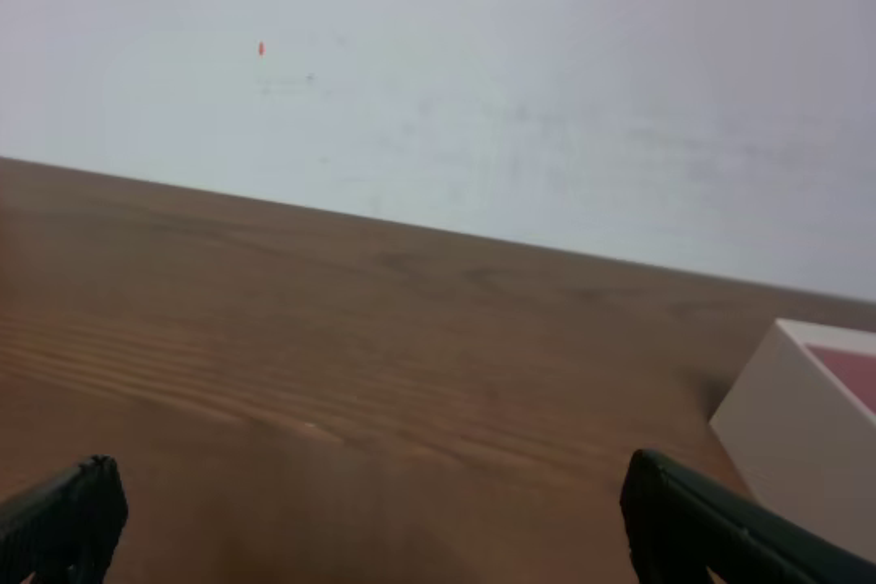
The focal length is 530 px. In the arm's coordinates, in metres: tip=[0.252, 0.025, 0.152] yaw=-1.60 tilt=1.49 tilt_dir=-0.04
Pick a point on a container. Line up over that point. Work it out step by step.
Container: at (811, 425)
Going straight down, the gripper lands: below the image
Offset right in the image ≈ 0.255 m
Offset up in the image ≈ 0.139 m
Image right, in the arm's axes = (cos(yaw), sin(yaw)) = (cos(-1.60), sin(-1.60)) = (-0.029, -1.000)
Image up, in the arm's axes = (-sin(yaw), cos(yaw)) = (1.000, -0.029)
Move = offset right × image right + offset up × image up = 0.255 × (-0.029, -1.000) + 0.139 × (1.000, -0.029) = (0.132, -0.259) m
Goal = tip + move = (0.252, 0.025) + (0.132, -0.259) = (0.384, -0.234) m
Distance to move = √(0.132² + (-0.259)²) = 0.291 m
Already lined up (within 0.02 m)? 0.291 ≥ 0.02, so no
